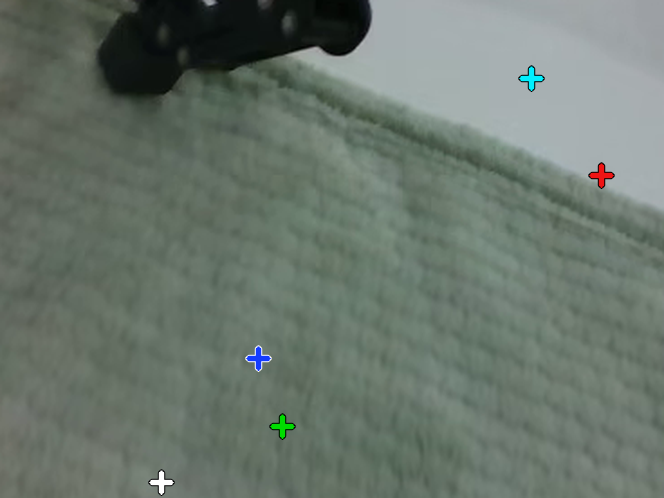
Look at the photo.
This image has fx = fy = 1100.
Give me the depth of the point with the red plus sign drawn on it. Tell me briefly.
Looks like 349 mm.

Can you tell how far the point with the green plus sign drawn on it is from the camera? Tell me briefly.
Roughly 264 mm.

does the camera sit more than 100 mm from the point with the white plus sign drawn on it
yes

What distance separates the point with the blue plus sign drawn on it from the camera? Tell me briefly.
273 mm.

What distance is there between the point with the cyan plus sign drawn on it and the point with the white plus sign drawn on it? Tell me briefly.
Around 194 mm, point to point.

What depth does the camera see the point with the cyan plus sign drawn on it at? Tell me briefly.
It's about 368 mm away.

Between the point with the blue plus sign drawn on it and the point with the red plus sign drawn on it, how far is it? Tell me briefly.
Best guess: 137 mm.

